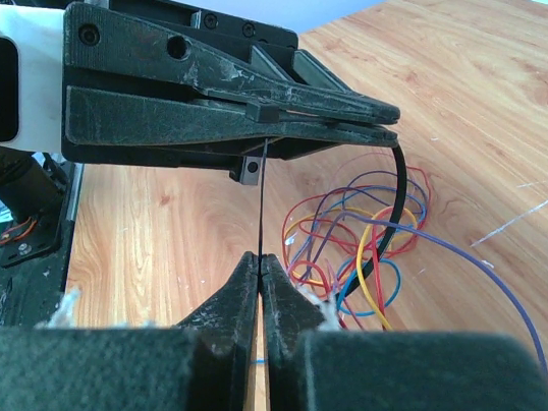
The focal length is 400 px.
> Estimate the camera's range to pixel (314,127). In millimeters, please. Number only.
136
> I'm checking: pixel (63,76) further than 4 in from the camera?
yes
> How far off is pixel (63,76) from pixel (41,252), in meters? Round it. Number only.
0.38
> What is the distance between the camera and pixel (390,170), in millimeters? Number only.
400
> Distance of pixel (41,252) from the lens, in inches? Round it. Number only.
17
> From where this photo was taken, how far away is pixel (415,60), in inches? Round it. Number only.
22
